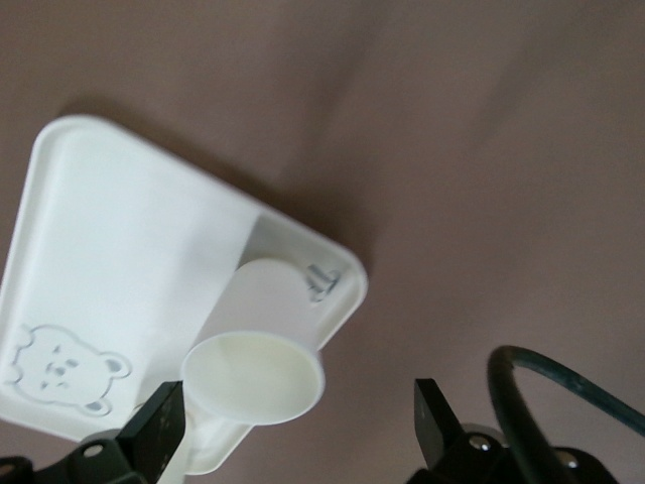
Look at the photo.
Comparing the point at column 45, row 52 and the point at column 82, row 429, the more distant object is the point at column 82, row 429.
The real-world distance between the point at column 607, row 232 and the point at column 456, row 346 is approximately 0.13 m.
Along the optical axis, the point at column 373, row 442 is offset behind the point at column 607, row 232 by 0.12 m.
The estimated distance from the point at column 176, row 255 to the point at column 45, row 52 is 0.13 m.
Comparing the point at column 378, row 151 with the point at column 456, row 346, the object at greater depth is the point at column 456, row 346.
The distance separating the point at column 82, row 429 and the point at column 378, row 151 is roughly 0.37 m.
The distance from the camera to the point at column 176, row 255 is 0.27 m.
